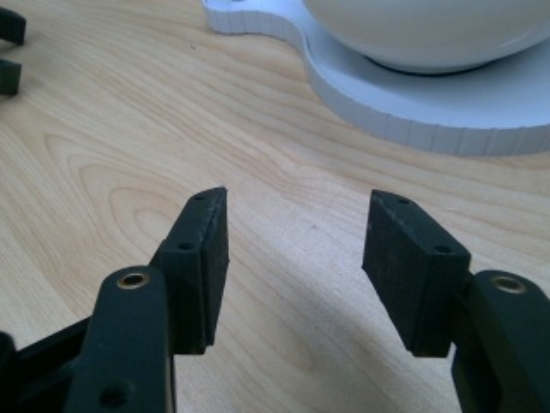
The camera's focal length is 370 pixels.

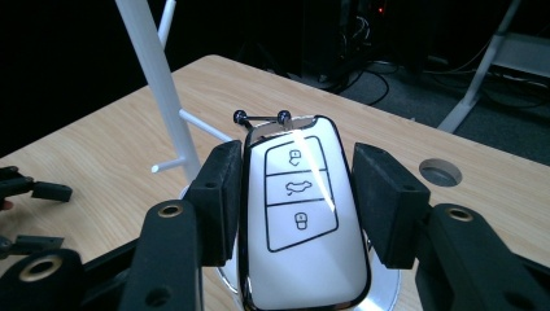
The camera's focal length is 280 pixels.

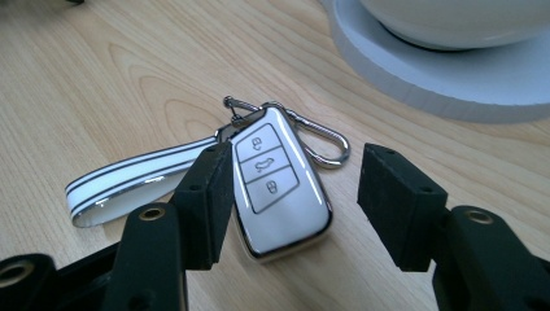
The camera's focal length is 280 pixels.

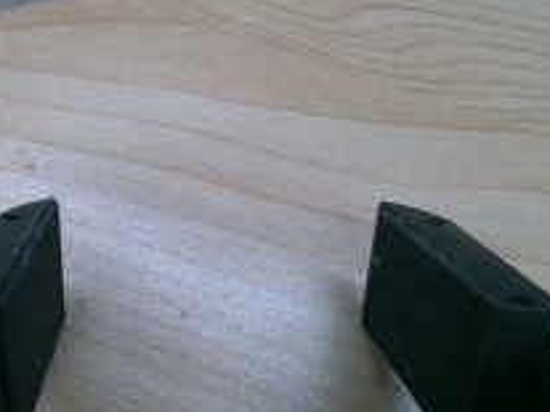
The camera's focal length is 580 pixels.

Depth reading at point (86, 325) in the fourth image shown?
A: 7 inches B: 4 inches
B
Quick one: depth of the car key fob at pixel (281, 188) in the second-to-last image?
5 inches
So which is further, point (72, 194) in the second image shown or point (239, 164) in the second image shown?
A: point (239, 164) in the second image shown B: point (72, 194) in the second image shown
B
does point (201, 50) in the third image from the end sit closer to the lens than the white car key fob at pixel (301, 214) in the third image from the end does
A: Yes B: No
B
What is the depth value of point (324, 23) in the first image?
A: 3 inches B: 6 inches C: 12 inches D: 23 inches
B
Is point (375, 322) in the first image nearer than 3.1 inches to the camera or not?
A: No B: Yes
A
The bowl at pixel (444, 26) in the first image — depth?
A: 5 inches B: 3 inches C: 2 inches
A
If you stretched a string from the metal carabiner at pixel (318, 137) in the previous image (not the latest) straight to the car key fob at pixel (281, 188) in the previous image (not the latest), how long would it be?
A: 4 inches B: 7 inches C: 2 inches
C
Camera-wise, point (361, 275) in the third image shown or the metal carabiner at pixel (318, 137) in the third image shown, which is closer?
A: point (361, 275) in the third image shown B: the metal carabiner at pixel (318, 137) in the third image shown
A
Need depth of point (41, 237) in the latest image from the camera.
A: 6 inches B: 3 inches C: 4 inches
B
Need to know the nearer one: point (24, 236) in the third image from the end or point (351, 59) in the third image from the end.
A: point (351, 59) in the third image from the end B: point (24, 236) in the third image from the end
B
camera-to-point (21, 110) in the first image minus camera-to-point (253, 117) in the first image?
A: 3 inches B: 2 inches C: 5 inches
B
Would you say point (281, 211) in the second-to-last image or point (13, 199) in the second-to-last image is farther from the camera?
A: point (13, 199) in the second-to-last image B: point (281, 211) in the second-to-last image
A
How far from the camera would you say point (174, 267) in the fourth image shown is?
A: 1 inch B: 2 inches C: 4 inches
C
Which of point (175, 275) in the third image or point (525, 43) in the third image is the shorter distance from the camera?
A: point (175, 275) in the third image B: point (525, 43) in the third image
A
